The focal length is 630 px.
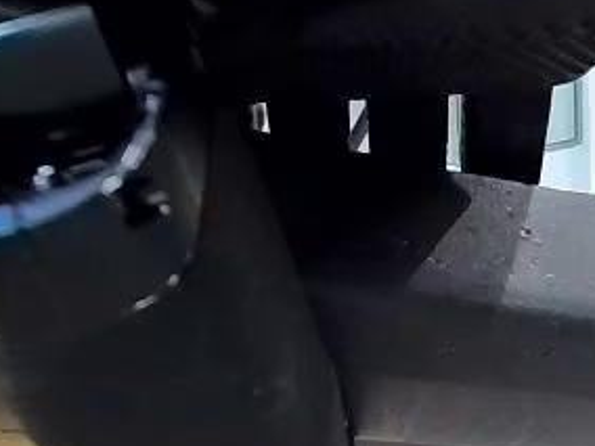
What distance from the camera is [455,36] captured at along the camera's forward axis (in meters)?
0.061

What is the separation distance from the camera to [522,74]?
68mm

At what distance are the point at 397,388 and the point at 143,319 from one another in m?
0.032

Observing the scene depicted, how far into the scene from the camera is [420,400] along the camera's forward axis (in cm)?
7.3

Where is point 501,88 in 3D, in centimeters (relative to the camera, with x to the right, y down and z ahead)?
(2.2, -1.4, 7.0)

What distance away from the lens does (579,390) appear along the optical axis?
72mm

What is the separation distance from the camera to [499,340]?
7.0 centimetres

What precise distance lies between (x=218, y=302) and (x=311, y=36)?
0.99 inches

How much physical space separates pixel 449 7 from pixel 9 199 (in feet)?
0.131

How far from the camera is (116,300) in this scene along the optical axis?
0.056 metres

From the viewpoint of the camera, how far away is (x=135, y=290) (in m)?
0.056

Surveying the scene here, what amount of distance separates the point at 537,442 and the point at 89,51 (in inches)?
2.84

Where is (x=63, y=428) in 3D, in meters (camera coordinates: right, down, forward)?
(-0.022, 0.020, 0.060)

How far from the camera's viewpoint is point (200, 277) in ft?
0.187

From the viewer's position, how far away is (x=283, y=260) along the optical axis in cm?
6.4

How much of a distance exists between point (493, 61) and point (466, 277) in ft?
0.074

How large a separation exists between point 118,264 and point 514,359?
44 millimetres

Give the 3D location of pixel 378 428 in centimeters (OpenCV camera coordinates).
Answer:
(1.0, 2.6, 7.6)
